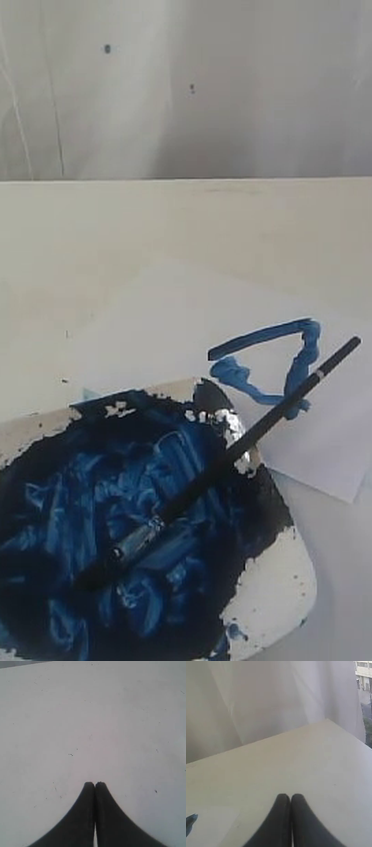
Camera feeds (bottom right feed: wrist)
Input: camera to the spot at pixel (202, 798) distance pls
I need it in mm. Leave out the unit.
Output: 533
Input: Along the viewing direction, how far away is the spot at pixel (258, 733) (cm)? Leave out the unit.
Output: 81.8
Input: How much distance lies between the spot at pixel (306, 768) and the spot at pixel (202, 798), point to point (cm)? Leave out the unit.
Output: 24.4
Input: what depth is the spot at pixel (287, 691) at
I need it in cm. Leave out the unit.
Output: 77.4
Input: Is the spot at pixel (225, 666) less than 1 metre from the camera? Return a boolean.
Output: True
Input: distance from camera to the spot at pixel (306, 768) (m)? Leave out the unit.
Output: 0.536
